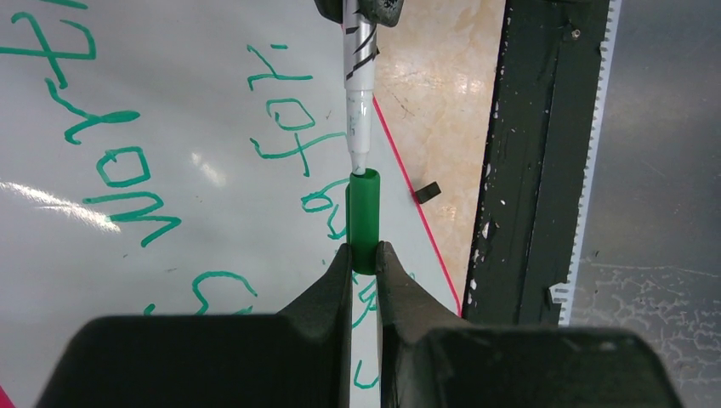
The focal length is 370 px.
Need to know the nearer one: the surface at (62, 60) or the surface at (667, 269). The surface at (62, 60).
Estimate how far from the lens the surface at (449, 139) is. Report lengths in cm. 39 cm.
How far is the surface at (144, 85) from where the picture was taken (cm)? 19 cm.
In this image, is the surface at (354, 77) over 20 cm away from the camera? No.
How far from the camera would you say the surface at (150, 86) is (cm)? 19 cm.
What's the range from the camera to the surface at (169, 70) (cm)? 20 cm.
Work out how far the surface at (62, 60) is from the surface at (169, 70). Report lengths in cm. 5 cm.
